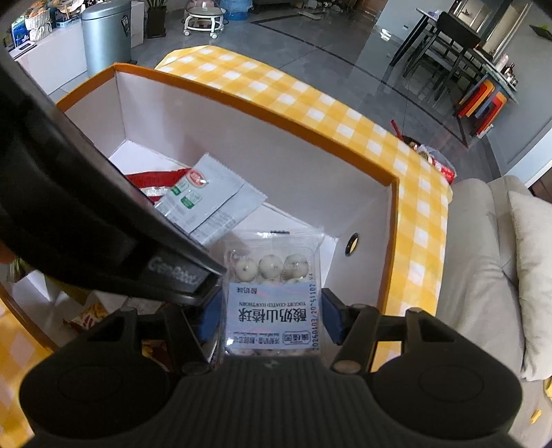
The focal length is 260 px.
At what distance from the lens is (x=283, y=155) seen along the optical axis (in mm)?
217

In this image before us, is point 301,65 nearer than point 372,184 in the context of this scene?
No

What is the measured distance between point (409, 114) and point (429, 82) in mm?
1401

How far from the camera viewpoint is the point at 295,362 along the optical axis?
0.192ft

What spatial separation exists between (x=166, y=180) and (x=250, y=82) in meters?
0.272

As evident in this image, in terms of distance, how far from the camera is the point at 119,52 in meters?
0.843

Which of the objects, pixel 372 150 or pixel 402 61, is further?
pixel 402 61

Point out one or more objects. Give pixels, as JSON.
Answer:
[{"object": "clear ball pack", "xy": [273, 296]}]

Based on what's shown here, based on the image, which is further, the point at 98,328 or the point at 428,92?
the point at 428,92

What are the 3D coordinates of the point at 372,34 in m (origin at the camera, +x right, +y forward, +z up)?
(1.391, 2.599, 2.749)

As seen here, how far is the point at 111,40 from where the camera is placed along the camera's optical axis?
2.480 ft

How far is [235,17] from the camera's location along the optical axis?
157.2 centimetres

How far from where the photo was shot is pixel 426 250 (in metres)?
0.321

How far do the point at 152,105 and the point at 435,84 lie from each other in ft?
10.287

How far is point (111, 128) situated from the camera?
236 millimetres

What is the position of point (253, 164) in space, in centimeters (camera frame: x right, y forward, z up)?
(-1.8, 23.9, 6.4)

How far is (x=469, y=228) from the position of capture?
0.482 meters

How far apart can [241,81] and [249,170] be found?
0.830ft
